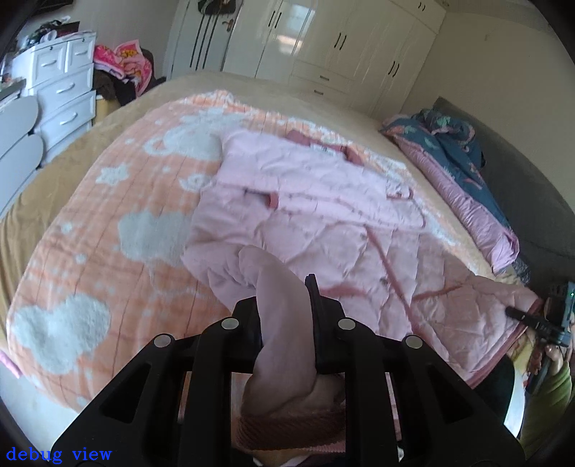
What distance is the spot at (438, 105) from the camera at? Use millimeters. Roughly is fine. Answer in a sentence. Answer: In this image, the depth of the spot at (438, 105) is roughly 1654 mm.
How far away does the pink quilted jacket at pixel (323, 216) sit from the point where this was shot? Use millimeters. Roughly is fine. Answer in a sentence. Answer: From the viewpoint of this photo, the pink quilted jacket at pixel (323, 216) is 377 mm away.
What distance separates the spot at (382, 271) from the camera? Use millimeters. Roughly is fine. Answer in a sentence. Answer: From the lens, the spot at (382, 271) is about 326 mm away.
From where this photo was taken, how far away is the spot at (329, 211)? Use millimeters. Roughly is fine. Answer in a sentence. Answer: Looking through the camera, the spot at (329, 211) is about 371 mm away.
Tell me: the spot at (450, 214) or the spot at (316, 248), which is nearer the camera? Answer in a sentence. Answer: Of the spot at (316, 248) and the spot at (450, 214), the one nearer the lens is the spot at (316, 248).
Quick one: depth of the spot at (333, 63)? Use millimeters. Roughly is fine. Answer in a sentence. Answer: The estimated depth of the spot at (333, 63) from the camera is 2071 mm.
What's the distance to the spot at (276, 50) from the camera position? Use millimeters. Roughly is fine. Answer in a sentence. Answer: Measured from the camera, the spot at (276, 50) is 1927 mm away.
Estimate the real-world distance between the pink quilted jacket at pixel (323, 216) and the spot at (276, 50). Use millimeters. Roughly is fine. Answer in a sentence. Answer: Measured point to point, the pink quilted jacket at pixel (323, 216) and the spot at (276, 50) are 2557 mm apart.
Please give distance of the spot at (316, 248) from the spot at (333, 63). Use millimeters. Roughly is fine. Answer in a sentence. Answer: The spot at (316, 248) and the spot at (333, 63) sit about 2725 mm from each other.
